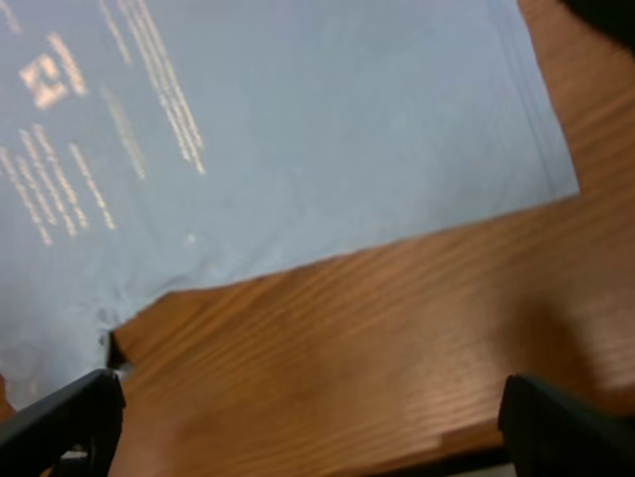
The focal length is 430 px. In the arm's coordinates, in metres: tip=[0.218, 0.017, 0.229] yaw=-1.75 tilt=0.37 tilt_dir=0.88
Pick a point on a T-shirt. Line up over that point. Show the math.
T-shirt: at (160, 146)
Spot straight below the gripper: (418, 209)
Error right in the image ≈ -0.224 m
Error up in the image ≈ 0.041 m
Image right, in the arm's axes = (cos(yaw), sin(yaw)) = (cos(-1.75), sin(-1.75)) = (-0.178, -0.984)
Image up, in the arm's axes = (-sin(yaw), cos(yaw)) = (0.984, -0.178)
Move = error right * image right + error up * image up = -0.224 * (-0.178, -0.984) + 0.041 * (0.984, -0.178) = (0.080, 0.213) m
New position = tip + move = (0.218, 0.017) + (0.080, 0.213) = (0.298, 0.230) m
Distance to move = sqrt(0.080^2 + 0.213^2) = 0.228 m
Lined up to begin with (within 0.02 m)? 0.228 >= 0.02, so no
